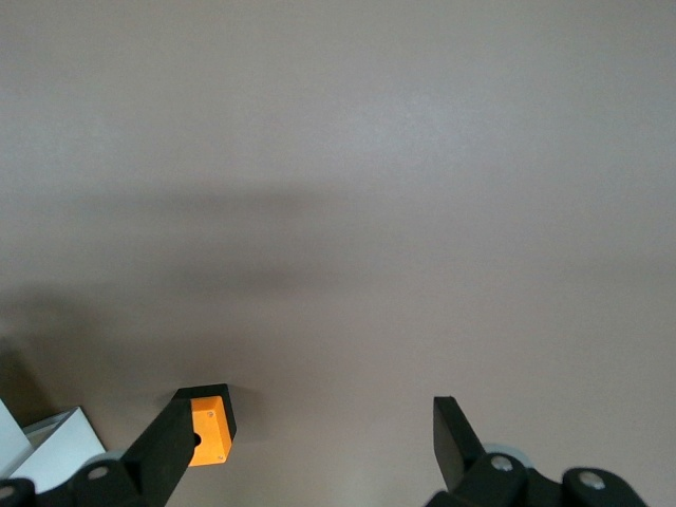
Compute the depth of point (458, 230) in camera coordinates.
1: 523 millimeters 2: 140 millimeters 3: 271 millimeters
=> 1
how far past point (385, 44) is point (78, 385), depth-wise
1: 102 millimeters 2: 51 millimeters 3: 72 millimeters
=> 1
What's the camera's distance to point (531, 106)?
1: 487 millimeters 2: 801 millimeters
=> 1
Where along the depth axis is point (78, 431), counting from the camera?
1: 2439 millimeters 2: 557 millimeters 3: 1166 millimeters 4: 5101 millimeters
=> 2
